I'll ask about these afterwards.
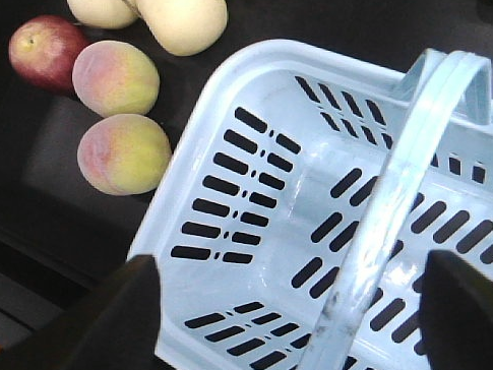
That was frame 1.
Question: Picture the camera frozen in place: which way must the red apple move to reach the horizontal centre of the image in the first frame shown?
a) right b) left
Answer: a) right

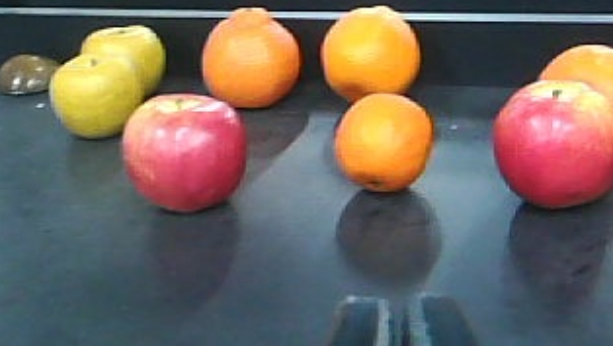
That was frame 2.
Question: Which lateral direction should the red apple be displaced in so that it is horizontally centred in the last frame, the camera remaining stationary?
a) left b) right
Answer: b) right

